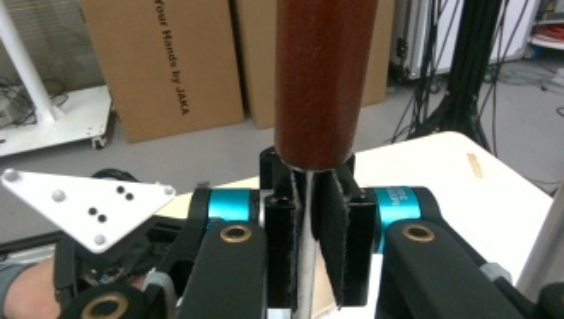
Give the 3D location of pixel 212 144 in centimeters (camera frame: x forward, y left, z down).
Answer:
(182.0, 34.2, -7.6)

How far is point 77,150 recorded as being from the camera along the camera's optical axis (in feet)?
6.08

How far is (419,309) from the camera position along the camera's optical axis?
57 mm

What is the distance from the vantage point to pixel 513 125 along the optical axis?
1868 millimetres

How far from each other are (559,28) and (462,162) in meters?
2.46

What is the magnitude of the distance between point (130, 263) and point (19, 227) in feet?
4.96

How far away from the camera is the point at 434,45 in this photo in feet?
4.01

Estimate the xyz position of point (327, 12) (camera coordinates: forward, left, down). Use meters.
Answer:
(0.073, -0.009, -0.029)

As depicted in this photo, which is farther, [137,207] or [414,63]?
[414,63]

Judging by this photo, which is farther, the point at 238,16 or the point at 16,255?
the point at 238,16

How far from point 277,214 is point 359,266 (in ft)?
0.07

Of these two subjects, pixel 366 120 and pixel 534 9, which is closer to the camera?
pixel 366 120

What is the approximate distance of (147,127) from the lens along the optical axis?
1848mm

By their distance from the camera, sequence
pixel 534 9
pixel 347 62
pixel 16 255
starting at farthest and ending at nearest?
pixel 534 9 → pixel 16 255 → pixel 347 62

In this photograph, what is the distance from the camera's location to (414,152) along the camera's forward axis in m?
0.60

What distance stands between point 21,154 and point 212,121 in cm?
101.0

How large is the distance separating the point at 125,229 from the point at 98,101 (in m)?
2.16

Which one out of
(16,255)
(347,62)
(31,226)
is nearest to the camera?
(347,62)

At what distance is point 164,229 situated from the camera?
277 millimetres

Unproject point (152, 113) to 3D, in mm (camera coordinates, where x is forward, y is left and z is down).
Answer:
(1817, 641, -229)

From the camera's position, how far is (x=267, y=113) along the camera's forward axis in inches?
74.29

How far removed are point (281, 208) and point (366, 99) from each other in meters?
2.07

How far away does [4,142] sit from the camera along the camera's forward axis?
1811 mm
